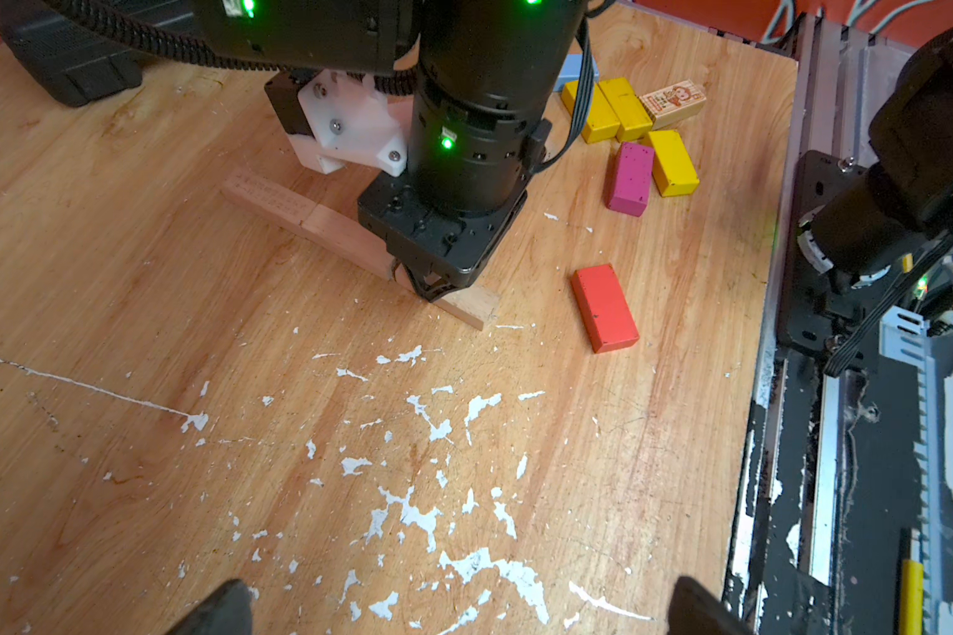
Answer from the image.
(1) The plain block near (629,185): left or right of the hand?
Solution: right
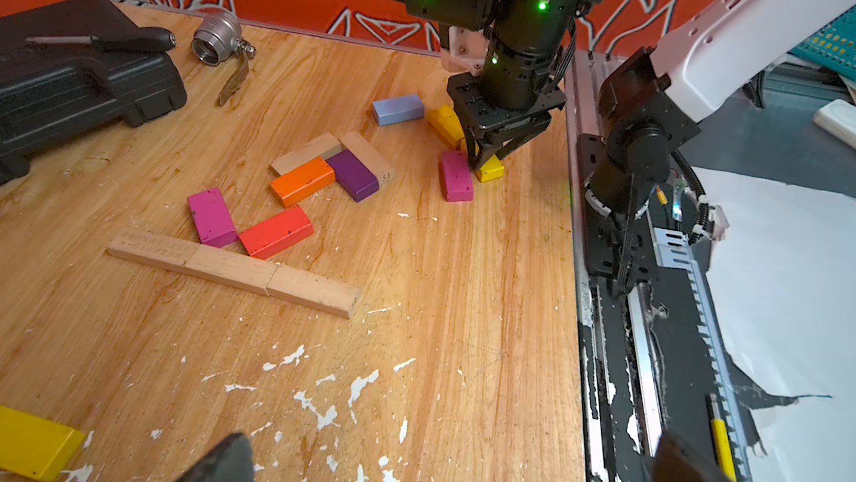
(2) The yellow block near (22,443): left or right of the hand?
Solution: left
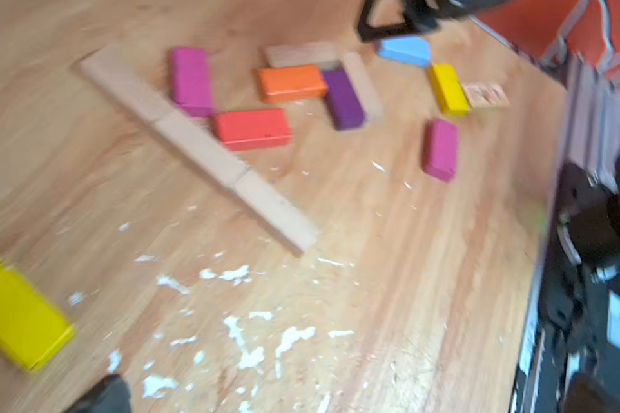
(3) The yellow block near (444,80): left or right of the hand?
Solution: right
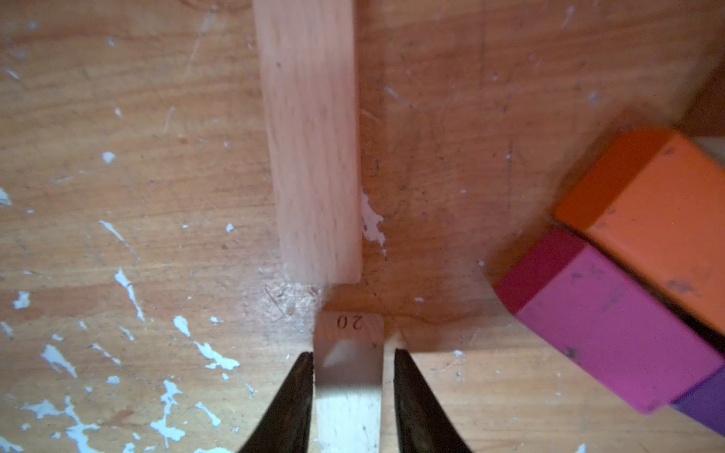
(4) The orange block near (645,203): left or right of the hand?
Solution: right
